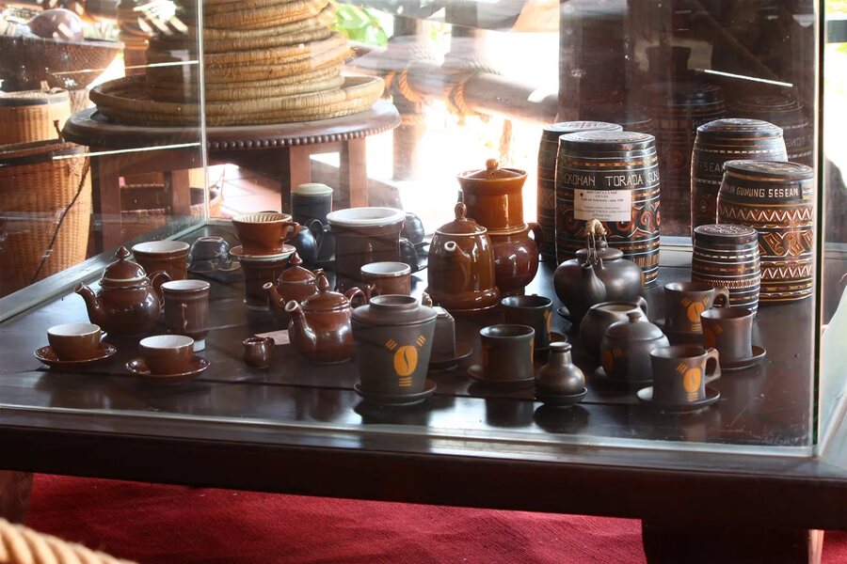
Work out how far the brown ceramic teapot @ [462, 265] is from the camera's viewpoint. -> 304 centimetres.
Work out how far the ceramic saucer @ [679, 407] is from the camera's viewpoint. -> 260 centimetres.
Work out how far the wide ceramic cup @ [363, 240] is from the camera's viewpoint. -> 315 centimetres.
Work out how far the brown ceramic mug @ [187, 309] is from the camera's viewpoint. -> 300 centimetres.
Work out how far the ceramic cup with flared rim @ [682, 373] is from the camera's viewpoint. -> 260 centimetres.
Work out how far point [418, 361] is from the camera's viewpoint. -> 266 centimetres.
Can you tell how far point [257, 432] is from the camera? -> 263 centimetres.
